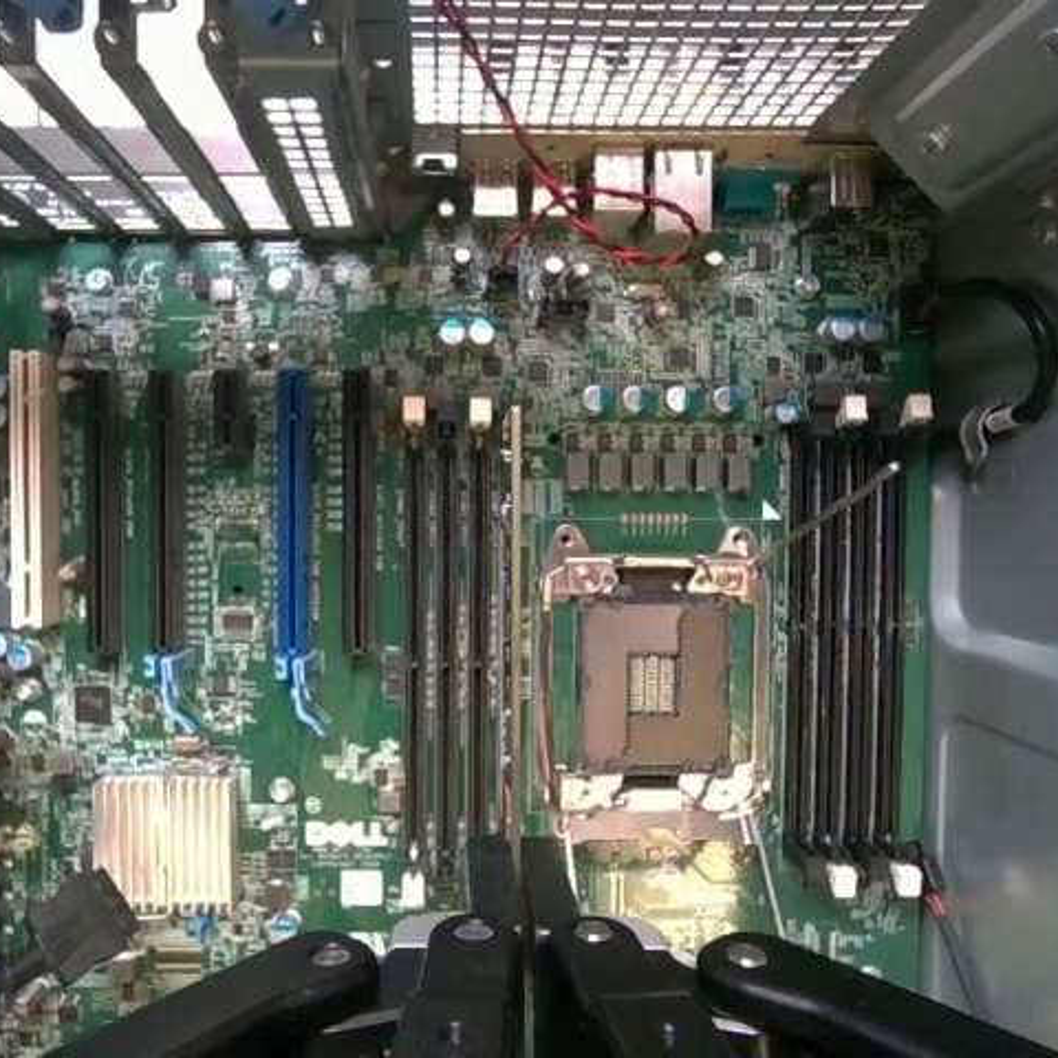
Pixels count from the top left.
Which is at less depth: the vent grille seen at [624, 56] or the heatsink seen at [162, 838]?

vent grille

